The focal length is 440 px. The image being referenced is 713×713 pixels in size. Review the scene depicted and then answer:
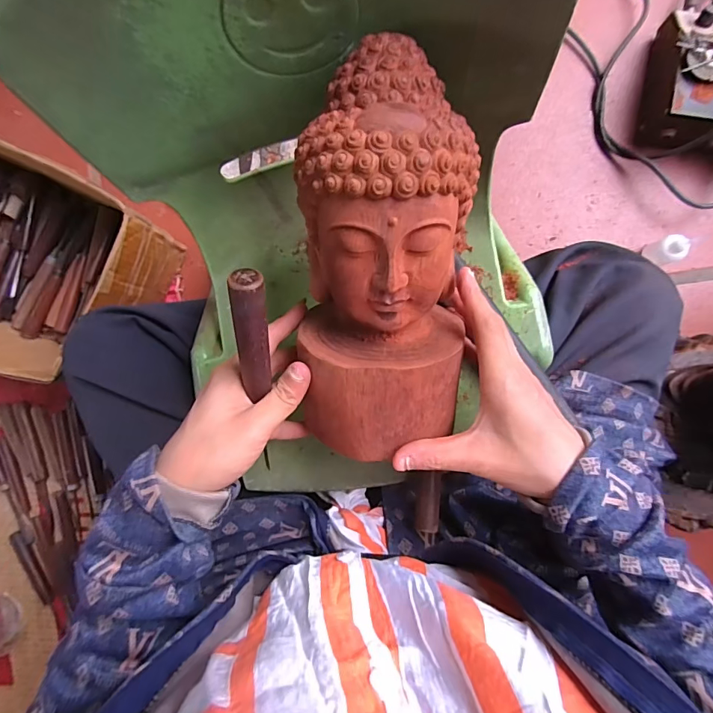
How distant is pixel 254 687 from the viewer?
19.7cm

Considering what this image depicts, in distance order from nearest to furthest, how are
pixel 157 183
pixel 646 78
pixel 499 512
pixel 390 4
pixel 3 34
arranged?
pixel 3 34 < pixel 390 4 < pixel 157 183 < pixel 499 512 < pixel 646 78

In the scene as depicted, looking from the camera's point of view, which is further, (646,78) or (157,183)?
(646,78)

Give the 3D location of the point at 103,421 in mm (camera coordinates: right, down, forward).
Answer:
(-248, 64, 433)

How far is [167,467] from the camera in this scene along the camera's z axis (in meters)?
0.260

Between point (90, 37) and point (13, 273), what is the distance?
0.546 meters

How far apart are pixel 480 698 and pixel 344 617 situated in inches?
3.19

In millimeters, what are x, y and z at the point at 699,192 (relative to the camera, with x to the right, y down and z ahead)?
(487, -232, 614)

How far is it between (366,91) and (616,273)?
314 millimetres

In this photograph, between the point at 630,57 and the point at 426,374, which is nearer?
the point at 426,374

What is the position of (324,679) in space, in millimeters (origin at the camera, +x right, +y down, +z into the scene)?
(-14, 146, 201)

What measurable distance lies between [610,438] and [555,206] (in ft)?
1.221

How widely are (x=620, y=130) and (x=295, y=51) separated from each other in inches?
22.56

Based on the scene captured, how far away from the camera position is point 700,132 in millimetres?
536

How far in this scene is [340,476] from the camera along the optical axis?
395 millimetres

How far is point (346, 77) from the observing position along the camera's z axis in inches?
8.96

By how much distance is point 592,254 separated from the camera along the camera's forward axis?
44.8 cm

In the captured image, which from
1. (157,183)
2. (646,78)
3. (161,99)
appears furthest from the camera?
(646,78)

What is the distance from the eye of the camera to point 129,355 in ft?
1.454

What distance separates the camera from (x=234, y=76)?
10.07 inches

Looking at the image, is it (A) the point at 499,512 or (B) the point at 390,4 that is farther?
(A) the point at 499,512

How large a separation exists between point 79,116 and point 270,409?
19.9cm

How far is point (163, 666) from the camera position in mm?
235
